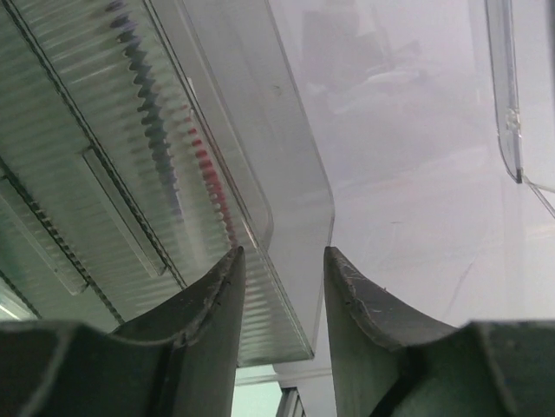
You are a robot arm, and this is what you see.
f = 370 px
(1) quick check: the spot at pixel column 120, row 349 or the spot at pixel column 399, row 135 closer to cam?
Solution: The spot at pixel column 120, row 349
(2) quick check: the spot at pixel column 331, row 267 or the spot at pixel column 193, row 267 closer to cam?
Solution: The spot at pixel column 331, row 267
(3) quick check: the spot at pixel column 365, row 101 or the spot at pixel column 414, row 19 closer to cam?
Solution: The spot at pixel column 414, row 19
